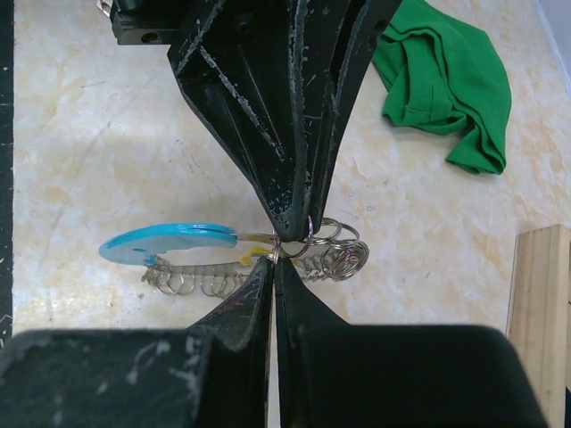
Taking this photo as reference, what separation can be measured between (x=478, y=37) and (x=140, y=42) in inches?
17.65

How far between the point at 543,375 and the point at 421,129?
0.908ft

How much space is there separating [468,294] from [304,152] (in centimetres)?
33.3

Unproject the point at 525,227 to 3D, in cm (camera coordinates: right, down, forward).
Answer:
(29.3, 1.3, 42.1)

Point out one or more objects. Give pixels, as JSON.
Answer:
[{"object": "keyring", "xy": [217, 269]}]

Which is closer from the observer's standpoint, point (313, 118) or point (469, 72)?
point (313, 118)

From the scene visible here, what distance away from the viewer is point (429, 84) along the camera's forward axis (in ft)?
1.210

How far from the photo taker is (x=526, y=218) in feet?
1.398

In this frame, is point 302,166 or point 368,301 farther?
point 368,301

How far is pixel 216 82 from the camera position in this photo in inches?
5.27

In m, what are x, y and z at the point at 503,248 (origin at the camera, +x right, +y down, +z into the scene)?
(0.253, 0.036, 0.401)

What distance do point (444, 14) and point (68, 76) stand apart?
44.1 cm

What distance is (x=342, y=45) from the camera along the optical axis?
10.5 centimetres

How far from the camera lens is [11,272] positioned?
26.4 cm

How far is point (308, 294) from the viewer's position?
0.329 ft

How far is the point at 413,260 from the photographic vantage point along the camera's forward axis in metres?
0.360

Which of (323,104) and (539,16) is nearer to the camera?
(323,104)

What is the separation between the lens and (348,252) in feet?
0.585
